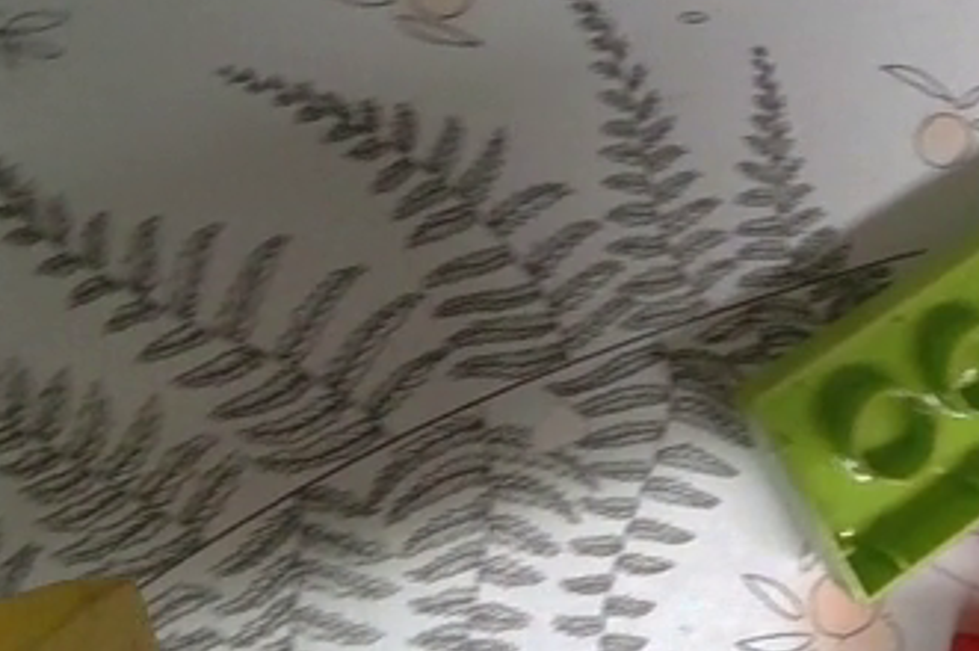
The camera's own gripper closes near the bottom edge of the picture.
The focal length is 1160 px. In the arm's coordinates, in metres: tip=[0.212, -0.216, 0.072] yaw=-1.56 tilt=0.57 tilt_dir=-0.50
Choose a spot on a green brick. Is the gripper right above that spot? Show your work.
Green brick: pixel (977, 371)
Going straight down, the gripper lands at: (552, 484)
Offset right in the picture: about 0.057 m
Offset up in the picture: about 0.012 m
Picture right, in the arm's axes = (cos(yaw), sin(yaw)) = (cos(-1.56), sin(-1.56)) = (0.011, -1.000)
Picture up, in the arm's axes = (-sin(yaw), cos(yaw)) = (1.000, 0.011)
Move = offset right * picture right + offset up * picture up = 0.057 * (0.011, -1.000) + 0.012 * (1.000, 0.011) = (0.013, -0.057) m
Target = tip + move = (0.212, -0.216) + (0.013, -0.057) = (0.225, -0.273) m
Distance to move = sqrt(0.013^2 + (-0.057)^2) = 0.058 m
Lined up (within 0.02 m)? 0.058 >= 0.02, so no
